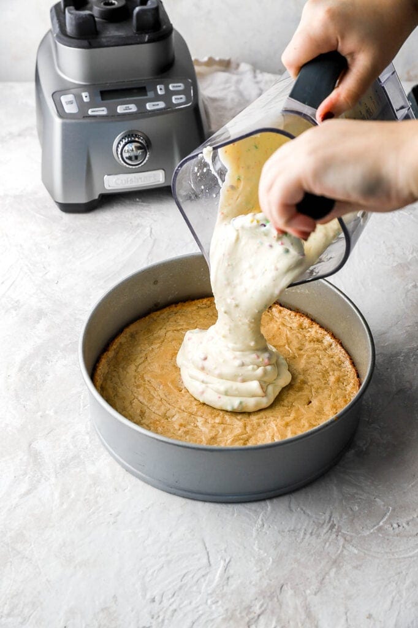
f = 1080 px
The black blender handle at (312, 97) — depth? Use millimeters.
814 mm
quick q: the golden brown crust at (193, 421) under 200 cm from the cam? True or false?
True
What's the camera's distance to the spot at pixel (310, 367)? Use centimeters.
95.1 cm
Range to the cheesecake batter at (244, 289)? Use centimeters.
86.0 cm
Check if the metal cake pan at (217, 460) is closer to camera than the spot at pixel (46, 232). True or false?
True
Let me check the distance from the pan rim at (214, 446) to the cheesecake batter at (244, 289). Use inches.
5.7 in
